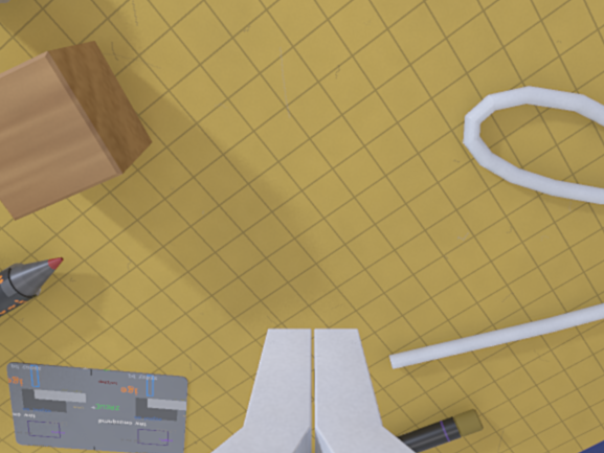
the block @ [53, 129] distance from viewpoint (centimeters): 16
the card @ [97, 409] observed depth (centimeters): 26
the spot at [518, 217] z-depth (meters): 0.22
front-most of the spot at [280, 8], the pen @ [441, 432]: spot at [280, 8]
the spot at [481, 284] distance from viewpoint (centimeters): 23
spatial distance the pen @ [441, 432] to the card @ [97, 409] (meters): 0.18
